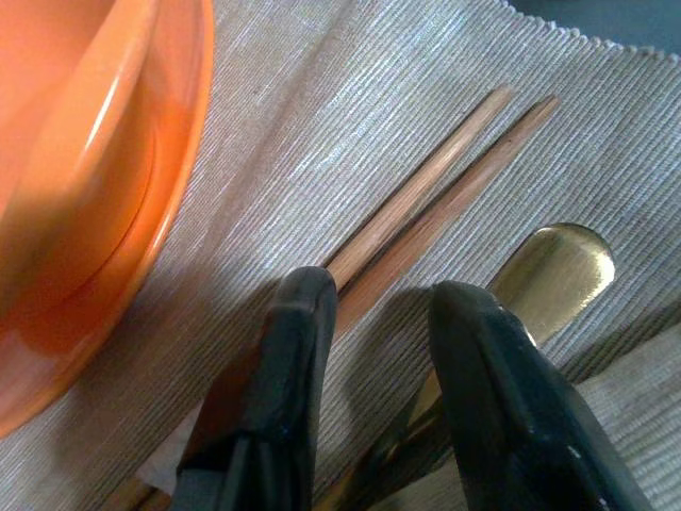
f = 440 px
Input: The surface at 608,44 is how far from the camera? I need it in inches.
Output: Depth: 4.2 inches.
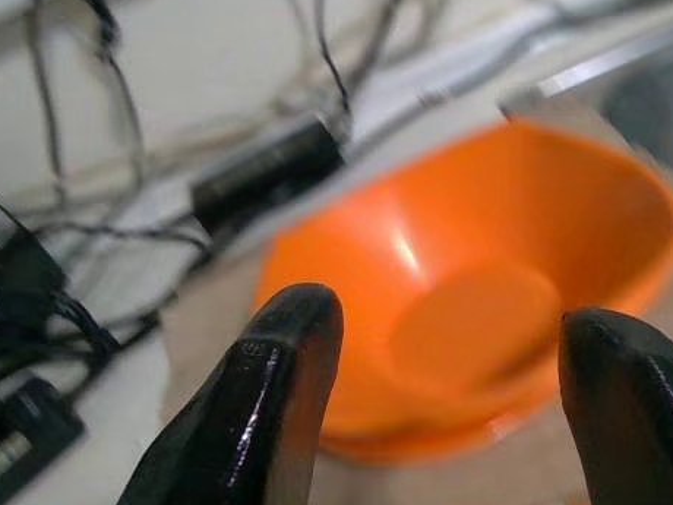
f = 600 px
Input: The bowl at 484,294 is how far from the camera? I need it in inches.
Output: Depth: 12.0 inches.
